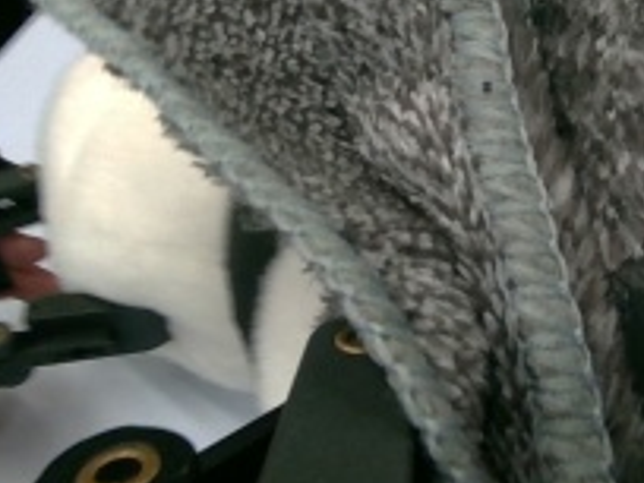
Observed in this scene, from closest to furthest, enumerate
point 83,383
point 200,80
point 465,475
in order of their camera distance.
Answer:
point 465,475
point 200,80
point 83,383

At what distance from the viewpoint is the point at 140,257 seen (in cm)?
20.8

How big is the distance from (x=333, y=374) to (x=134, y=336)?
0.160 m

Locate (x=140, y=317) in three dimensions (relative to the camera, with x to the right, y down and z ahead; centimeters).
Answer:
(-5.2, 2.2, 22.0)

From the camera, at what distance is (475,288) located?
7.5 centimetres

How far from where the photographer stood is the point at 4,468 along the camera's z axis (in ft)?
1.067

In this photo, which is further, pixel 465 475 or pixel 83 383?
pixel 83 383

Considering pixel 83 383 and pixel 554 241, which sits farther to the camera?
pixel 83 383

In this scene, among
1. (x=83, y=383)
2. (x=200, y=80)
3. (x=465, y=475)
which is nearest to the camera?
(x=465, y=475)

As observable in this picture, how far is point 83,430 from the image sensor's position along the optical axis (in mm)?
312

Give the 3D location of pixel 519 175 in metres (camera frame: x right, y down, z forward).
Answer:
(0.022, -0.007, 0.073)

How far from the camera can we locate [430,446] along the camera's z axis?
0.219 feet

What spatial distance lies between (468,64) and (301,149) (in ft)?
0.076

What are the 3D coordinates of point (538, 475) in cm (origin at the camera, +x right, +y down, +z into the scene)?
(2.3, 2.4, 7.0)

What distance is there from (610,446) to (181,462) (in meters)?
0.043

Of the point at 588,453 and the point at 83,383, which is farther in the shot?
the point at 83,383

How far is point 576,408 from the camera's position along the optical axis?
6.9 centimetres

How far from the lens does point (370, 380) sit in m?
0.073

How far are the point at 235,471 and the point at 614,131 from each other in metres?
0.057

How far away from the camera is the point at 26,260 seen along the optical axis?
0.271 meters

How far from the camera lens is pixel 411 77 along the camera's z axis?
0.077m

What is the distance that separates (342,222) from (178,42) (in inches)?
1.21
